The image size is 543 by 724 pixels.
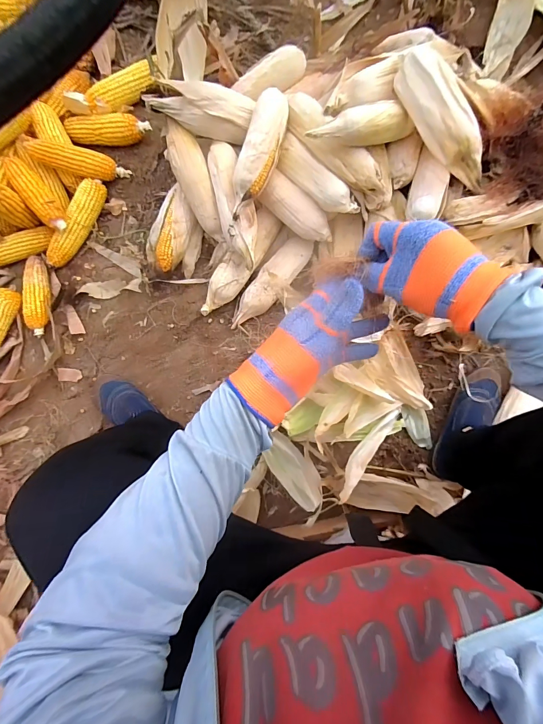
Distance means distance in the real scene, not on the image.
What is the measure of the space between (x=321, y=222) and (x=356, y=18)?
44.9 centimetres

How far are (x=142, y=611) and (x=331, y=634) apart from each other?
0.131 metres

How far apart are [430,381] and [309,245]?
0.377 m

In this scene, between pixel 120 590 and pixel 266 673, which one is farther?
pixel 120 590

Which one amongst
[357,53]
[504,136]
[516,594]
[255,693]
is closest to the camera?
[255,693]

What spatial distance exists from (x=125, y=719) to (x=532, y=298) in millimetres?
368

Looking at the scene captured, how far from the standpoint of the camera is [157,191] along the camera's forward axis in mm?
751

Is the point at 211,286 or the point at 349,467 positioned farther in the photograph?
the point at 211,286

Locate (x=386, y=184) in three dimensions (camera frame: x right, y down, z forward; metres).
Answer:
(0.207, -0.318, 0.616)

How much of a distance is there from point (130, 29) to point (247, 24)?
25.9 centimetres

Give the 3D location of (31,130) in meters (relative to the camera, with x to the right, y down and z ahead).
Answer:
(-0.522, -0.502, 0.746)

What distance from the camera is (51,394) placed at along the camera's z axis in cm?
77.3

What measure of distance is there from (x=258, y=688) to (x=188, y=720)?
0.040 m

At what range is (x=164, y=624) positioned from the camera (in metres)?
0.252

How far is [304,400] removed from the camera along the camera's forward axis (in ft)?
2.224

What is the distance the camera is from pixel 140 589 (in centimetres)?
24.3

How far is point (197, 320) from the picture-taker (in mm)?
755

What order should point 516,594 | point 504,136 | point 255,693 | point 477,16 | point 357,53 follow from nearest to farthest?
point 255,693, point 516,594, point 504,136, point 357,53, point 477,16

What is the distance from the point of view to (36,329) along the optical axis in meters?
0.756

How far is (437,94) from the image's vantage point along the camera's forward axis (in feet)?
1.681

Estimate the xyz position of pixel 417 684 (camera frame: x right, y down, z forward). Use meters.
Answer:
(0.077, 0.169, 0.180)

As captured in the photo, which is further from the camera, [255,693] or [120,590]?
[120,590]

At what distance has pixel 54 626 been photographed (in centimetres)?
22.8
